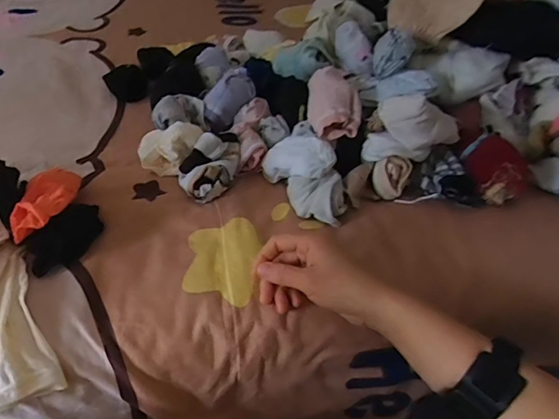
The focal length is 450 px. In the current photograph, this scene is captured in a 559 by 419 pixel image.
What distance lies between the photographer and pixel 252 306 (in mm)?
455

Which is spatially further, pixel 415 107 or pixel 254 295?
pixel 415 107

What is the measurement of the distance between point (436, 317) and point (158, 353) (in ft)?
0.84

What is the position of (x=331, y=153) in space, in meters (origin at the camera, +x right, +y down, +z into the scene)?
(0.062, -0.067, 0.551)

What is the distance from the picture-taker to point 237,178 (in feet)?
1.92

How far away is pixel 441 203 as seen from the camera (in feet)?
1.88

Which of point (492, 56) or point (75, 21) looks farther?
point (75, 21)

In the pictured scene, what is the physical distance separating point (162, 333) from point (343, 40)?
45.7cm

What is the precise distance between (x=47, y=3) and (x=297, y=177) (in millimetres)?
882

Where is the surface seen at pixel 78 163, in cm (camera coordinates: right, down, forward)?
(-27.4, -6.3, 59.7)

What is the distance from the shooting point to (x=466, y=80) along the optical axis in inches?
23.72

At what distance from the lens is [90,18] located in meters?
1.00

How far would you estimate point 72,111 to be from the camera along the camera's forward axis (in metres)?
0.70

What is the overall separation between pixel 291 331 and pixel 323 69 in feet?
1.09

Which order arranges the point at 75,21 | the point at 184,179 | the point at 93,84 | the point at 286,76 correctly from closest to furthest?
the point at 184,179
the point at 286,76
the point at 93,84
the point at 75,21

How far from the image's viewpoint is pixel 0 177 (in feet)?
1.60

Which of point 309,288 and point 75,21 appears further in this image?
point 75,21

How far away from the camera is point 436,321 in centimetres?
39.7

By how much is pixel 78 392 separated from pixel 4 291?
11.9 cm

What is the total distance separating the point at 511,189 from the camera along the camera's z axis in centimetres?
57.0

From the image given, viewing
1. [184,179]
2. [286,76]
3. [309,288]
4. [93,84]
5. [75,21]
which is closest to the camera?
[309,288]

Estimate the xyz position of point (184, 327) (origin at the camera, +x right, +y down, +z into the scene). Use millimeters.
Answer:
(-93, 115, 435)

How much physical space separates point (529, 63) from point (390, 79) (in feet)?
0.64
